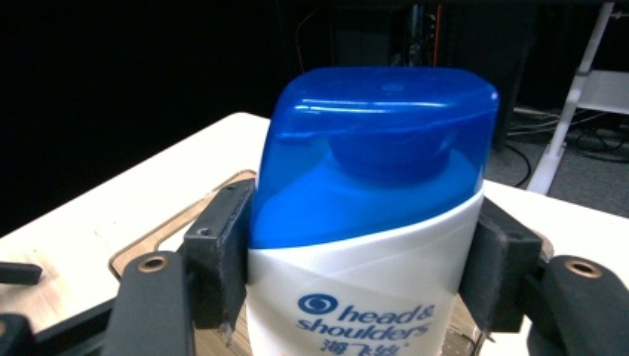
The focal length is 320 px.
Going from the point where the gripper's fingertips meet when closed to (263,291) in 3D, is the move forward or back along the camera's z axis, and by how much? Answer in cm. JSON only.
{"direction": "back", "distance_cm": 3.2}

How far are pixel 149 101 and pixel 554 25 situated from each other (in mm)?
1819

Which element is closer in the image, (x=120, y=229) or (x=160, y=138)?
(x=120, y=229)

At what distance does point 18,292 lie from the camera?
14.10 inches

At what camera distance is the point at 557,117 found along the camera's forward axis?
169.7 centimetres

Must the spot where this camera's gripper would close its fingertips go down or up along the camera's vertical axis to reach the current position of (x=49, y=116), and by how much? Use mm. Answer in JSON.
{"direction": "up", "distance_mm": 148}

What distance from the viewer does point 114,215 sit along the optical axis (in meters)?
0.45

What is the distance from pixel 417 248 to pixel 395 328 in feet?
0.08

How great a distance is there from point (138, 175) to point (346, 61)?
1.09 metres

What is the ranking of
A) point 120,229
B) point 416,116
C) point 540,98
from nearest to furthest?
point 416,116
point 120,229
point 540,98

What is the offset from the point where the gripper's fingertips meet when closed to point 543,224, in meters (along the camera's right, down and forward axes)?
(0.228, 0.042, 0.218)

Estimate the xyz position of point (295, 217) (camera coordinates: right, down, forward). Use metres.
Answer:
(-0.004, 0.009, 0.071)

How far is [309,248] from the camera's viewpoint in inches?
2.80

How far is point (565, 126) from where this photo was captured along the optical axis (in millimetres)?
1318

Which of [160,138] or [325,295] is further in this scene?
[160,138]

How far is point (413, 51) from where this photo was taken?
5.456 feet

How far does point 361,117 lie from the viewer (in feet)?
0.20

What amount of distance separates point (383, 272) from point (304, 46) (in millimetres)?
1352

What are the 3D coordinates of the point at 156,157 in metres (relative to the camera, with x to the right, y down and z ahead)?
(-0.274, -0.035, 0.560)

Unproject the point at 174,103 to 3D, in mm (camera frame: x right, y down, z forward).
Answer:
(-418, -224, 961)

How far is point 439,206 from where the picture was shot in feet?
0.22

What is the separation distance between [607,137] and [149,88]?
6.462ft

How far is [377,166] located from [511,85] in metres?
1.40

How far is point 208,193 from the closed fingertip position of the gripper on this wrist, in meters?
0.38

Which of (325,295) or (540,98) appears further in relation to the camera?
(540,98)

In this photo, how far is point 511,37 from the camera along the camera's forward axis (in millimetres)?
1153

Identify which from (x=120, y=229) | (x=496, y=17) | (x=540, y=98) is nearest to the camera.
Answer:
(x=120, y=229)
